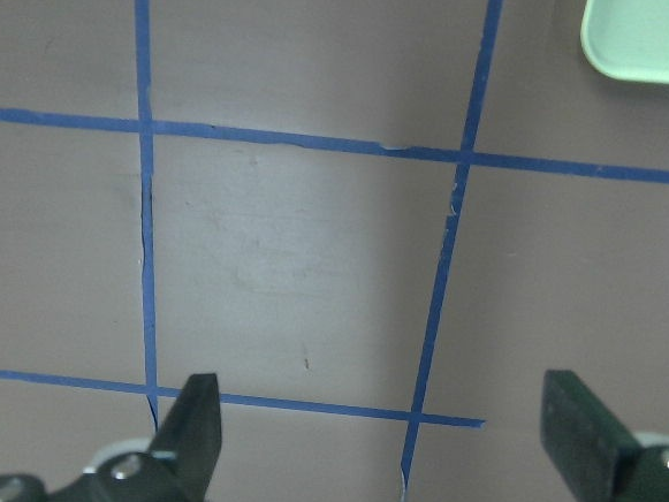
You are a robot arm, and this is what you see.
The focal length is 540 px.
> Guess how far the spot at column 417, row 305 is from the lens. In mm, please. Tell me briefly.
Maybe 441mm.
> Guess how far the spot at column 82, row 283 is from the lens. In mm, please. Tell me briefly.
Maybe 450mm.
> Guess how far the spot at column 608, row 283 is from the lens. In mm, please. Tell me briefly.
Maybe 427mm.
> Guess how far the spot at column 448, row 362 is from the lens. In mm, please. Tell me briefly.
Maybe 459mm.
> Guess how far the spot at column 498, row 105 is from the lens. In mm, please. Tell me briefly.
Maybe 384mm.
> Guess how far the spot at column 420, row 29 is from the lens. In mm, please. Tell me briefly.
Maybe 370mm.
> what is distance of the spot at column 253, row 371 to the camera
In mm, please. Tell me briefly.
It's roughly 468mm from the lens.
